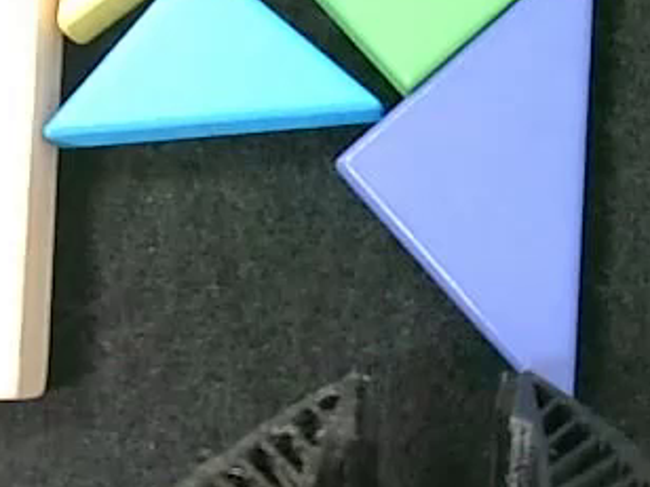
[INFO] measured distance the surface at (376, 249) to the surface at (471, 254): 1.6 centimeters
[INFO] the surface at (598, 142) z distance from camera: 13.7 centimeters
[INFO] the surface at (627, 357) distance from viewpoint: 13.4 centimeters
[INFO] the surface at (345, 3) distance to camera: 13.6 centimeters
[INFO] estimated depth of the surface at (201, 416): 14.0 centimeters
